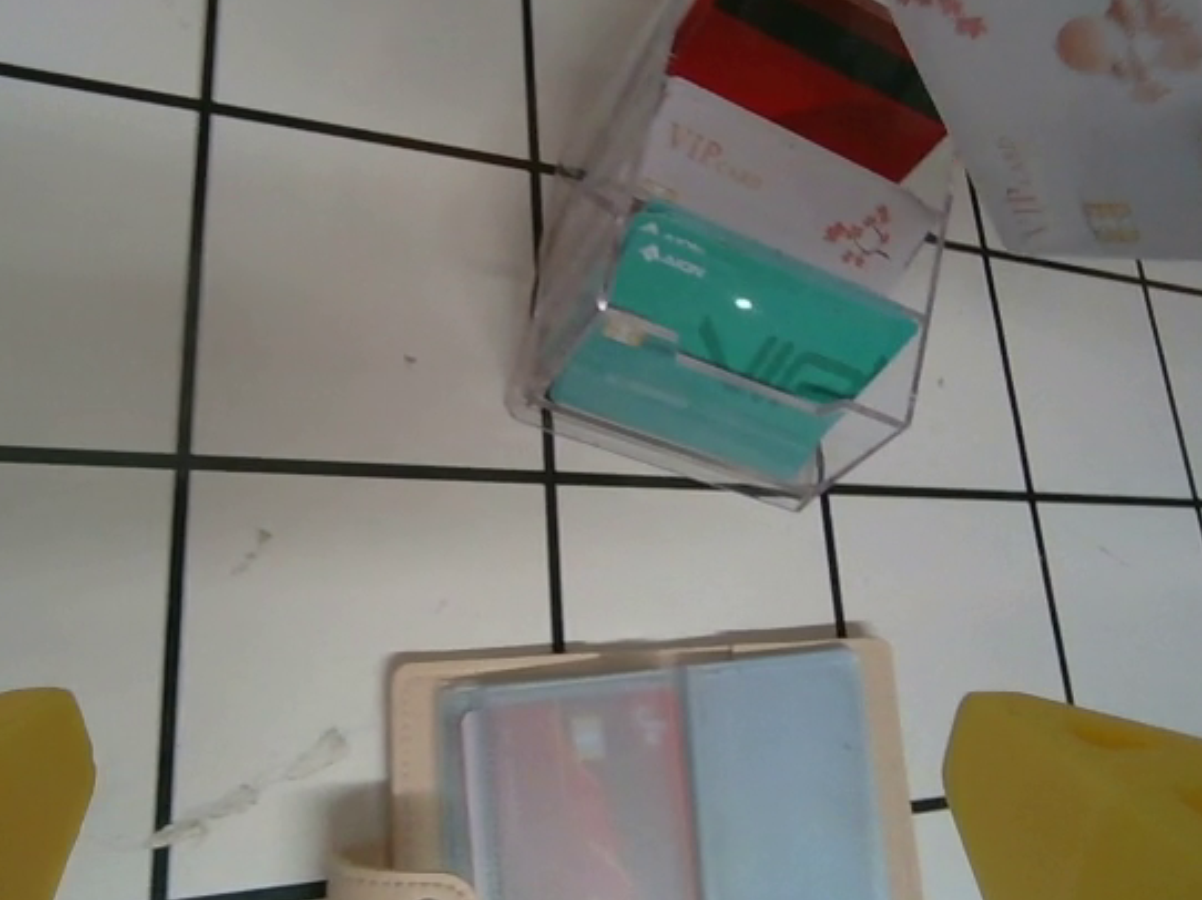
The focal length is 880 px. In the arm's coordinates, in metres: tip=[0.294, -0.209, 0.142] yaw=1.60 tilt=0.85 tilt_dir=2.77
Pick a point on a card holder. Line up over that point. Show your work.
Card holder: at (393, 890)
Where the gripper would land: (289, 707)
Gap right in the image: about 0.019 m
Gap up in the image: about -0.036 m
Image right, in the arm's axes = (cos(yaw), sin(yaw)) = (cos(1.60), sin(1.60)) = (-0.029, 1.000)
Image up, in the arm's axes = (-sin(yaw), cos(yaw)) = (-1.000, -0.029)
Move = gap right * image right + gap up * image up = 0.019 * (-0.029, 1.000) + (-0.036) * (-1.000, -0.029) = (0.035, 0.020) m
Target = tip + move = (0.294, -0.209) + (0.035, 0.020) = (0.329, -0.189) m
Distance to move = sqrt(0.035^2 + 0.020^2) = 0.040 m
Lined up before moving (within 0.02 m)? 0.040 >= 0.02, so no
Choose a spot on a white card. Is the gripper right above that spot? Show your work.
White card: at (719, 162)
Where the gripper would land: (289, 707)
Gap right in the image: about 0.094 m
Gap up in the image: about 0.140 m
Image right, in the arm's axes = (cos(yaw), sin(yaw)) = (cos(1.60), sin(1.60)) = (-0.029, 1.000)
Image up, in the arm's axes = (-sin(yaw), cos(yaw)) = (-1.000, -0.029)
Move = gap right * image right + gap up * image up = 0.094 * (-0.029, 1.000) + 0.140 * (-1.000, -0.029) = (-0.143, 0.090) m
Target = tip + move = (0.294, -0.209) + (-0.143, 0.090) = (0.151, -0.119) m
Distance to move = sqrt((-0.143)^2 + 0.090^2) = 0.169 m
Lined up (within 0.02 m)? 0.169 >= 0.02, so no
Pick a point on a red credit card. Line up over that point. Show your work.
Red credit card: at (582, 845)
Where the gripper would land: (289, 707)
Gap right in the image: about 0.074 m
Gap up in the image: about -0.033 m
Image right, in the arm's axes = (cos(yaw), sin(yaw)) = (cos(1.60), sin(1.60)) = (-0.029, 1.000)
Image up, in the arm's axes = (-sin(yaw), cos(yaw)) = (-1.000, -0.029)
Move = gap right * image right + gap up * image up = 0.074 * (-0.029, 1.000) + (-0.033) * (-1.000, -0.029) = (0.031, 0.075) m
Target = tip + move = (0.294, -0.209) + (0.031, 0.075) = (0.325, -0.134) m
Distance to move = sqrt(0.031^2 + 0.075^2) = 0.081 m
Lined up before moving (within 0.02 m)? 0.081 >= 0.02, so no
